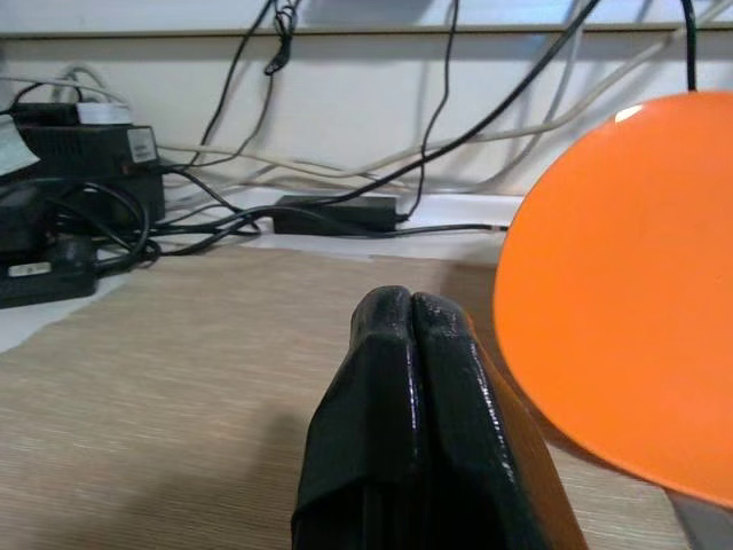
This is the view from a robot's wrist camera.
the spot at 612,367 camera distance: 8.1 inches
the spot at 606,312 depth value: 8.5 inches
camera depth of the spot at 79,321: 12.5 inches
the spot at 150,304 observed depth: 13.4 inches
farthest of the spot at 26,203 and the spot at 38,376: The spot at 26,203
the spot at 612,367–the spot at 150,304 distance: 11.9 inches
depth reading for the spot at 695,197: 8.8 inches
